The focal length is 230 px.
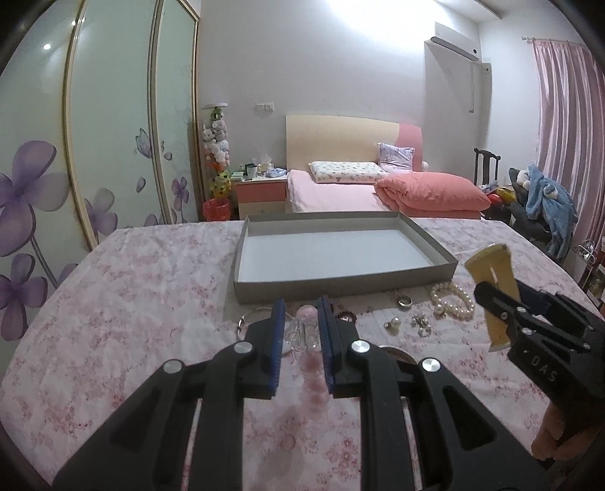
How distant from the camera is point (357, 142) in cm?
210.6

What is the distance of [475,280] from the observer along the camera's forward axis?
0.144 meters

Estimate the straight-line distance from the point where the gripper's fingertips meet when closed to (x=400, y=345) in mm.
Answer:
159

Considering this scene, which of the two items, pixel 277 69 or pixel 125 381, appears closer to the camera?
pixel 125 381

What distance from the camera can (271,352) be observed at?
0.072m

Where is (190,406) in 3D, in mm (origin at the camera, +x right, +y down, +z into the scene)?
(-34, 50, 53)

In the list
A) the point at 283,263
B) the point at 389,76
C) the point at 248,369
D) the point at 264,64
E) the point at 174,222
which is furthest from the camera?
the point at 389,76

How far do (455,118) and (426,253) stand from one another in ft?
9.390

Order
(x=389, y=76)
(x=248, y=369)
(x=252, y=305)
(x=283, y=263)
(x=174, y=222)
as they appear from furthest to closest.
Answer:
(x=389, y=76) > (x=174, y=222) > (x=283, y=263) > (x=252, y=305) > (x=248, y=369)

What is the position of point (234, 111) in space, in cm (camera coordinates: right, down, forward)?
(-64.8, -129.9, 189.5)

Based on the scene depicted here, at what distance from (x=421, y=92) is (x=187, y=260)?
280.2cm

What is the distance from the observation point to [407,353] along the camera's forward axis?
0.206 meters

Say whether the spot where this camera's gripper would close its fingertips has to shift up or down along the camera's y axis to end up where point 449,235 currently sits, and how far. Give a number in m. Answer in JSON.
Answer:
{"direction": "up", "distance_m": 0.060}

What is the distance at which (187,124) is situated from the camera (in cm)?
170.5

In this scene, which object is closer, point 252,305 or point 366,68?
point 252,305

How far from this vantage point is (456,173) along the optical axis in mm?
2420

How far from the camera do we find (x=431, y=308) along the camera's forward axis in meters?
0.269

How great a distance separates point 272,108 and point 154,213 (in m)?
1.445

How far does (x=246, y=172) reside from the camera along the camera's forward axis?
2.030m

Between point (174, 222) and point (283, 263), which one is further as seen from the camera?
point (174, 222)

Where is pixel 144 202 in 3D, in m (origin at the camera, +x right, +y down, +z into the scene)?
(-0.960, -0.270, 1.164)

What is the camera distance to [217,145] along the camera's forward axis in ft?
6.081

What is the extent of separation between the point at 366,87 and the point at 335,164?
94.9 cm

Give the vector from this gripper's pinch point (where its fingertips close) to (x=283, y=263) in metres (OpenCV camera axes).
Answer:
(-0.028, -0.008, 0.227)

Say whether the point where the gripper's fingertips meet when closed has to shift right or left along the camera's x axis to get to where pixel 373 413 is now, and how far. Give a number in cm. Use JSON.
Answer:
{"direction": "right", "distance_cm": 1.8}

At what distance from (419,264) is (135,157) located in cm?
144.5

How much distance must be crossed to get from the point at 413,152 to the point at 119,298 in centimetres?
264.6
